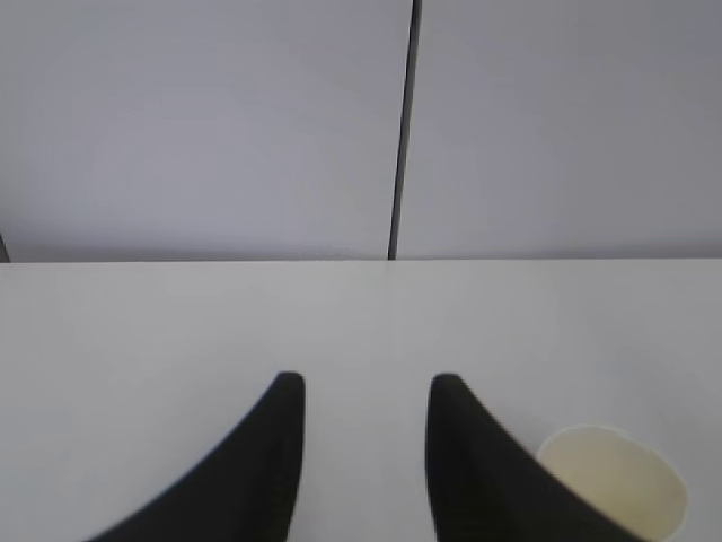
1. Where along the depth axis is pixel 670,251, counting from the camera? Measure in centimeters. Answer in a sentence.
The camera is 61.7 cm from pixel 670,251.
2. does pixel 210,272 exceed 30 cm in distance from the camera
Yes
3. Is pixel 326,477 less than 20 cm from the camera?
No
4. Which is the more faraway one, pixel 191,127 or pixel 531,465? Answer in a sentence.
The more distant is pixel 191,127.
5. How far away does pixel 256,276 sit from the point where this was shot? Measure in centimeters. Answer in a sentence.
Pixel 256,276 sits about 54.7 cm away.
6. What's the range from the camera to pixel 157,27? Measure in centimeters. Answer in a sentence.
I'd say 45.0 cm.
